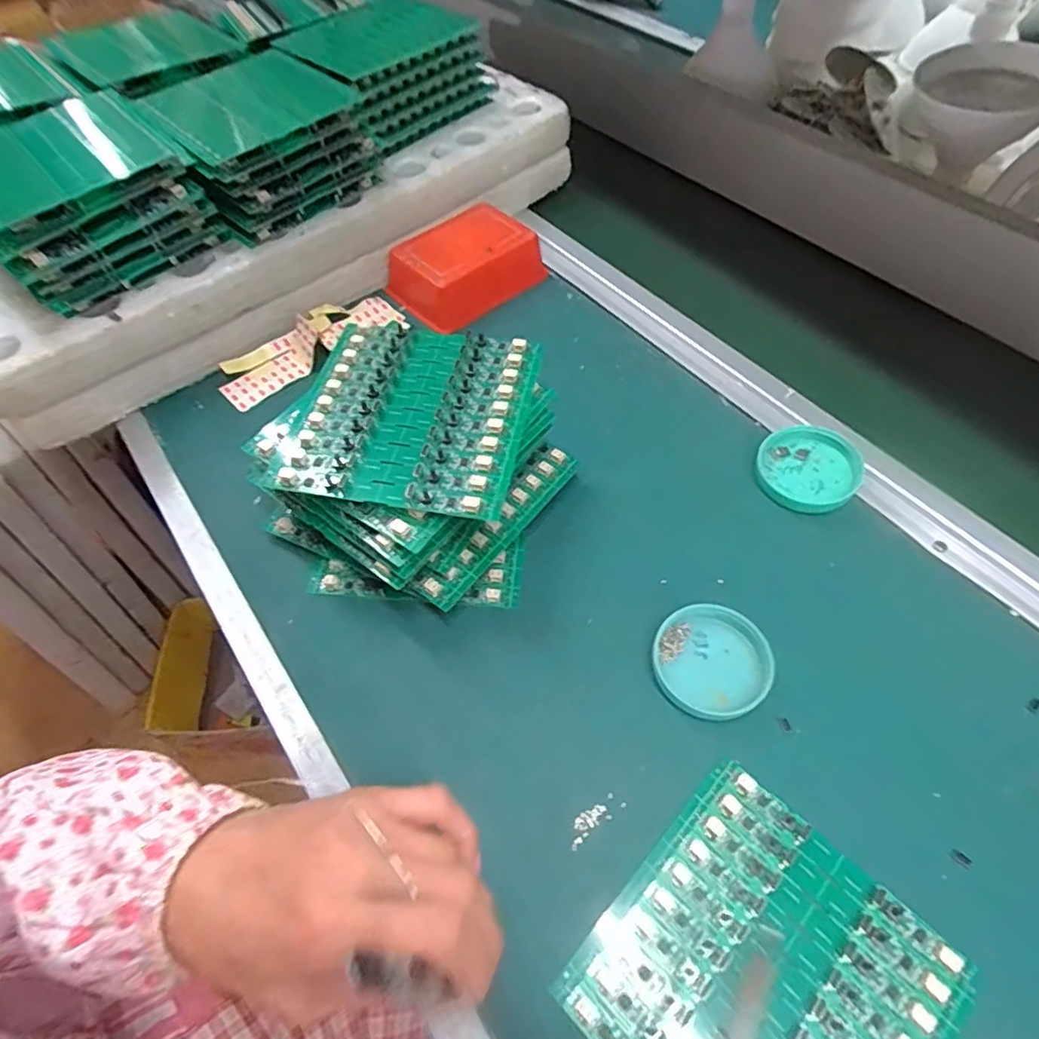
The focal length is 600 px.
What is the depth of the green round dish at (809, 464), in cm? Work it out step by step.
Opposite edges: (754, 469), (864, 469)
Physical size ≈ 7.6 cm
Size in pixels = 864 − 754 = 110 px
Distance from the camera = focal length × physical size ÷ size in pixels = 600 × 7.6 ÷ 110 = 41.5 cm
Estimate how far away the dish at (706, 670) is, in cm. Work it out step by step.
Opposite edges: (651, 662), (775, 662)
Physical size ≈ 7.2 cm
Size in pixels = 775 − 651 = 124 px
Distance from the camera = focal length × physical size ÷ size in pixels = 600 × 7.2 ÷ 124 = 34.8 cm
